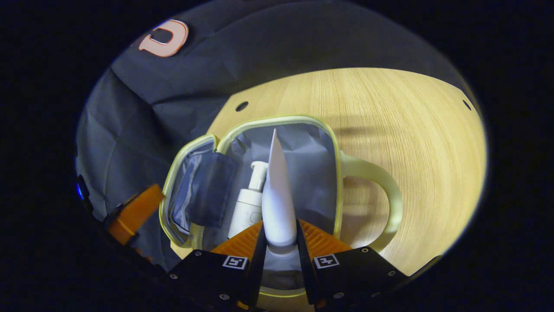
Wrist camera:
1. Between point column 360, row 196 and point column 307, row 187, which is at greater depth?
point column 307, row 187
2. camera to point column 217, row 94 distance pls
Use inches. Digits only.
18.5
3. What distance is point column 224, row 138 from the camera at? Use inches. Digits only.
9.7
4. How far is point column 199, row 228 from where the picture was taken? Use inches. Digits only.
6.8
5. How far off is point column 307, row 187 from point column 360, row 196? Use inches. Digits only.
3.2
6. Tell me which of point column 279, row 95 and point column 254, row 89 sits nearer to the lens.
point column 279, row 95
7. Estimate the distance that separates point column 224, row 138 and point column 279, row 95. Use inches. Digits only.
8.7
